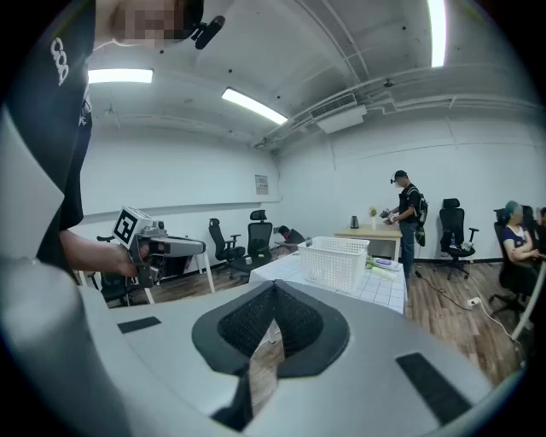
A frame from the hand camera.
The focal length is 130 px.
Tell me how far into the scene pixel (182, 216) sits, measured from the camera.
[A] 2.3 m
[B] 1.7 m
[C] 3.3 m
A

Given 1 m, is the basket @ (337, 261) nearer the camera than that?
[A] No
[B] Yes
B

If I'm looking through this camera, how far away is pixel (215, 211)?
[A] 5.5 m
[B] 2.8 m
B

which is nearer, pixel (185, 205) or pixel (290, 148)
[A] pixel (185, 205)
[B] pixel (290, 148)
A

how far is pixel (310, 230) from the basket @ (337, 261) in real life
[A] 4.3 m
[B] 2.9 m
B

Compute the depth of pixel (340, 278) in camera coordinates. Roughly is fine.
0.6 m.

